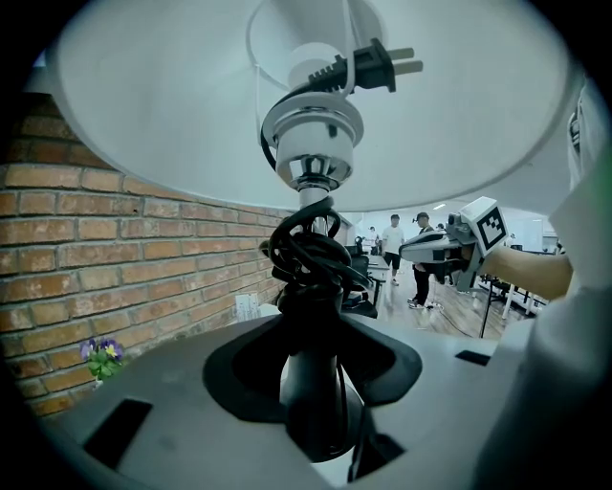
1. distance from camera to point <314, 144>?
A: 0.04 meters B: 0.08 meters C: 0.02 meters
B
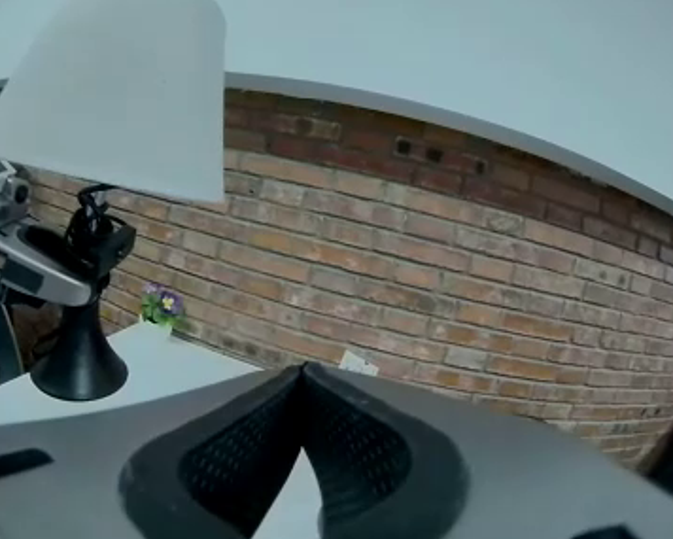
2. distance from camera to point <401, 178>?
A: 0.35 meters B: 0.63 meters C: 1.13 meters D: 0.20 meters
B
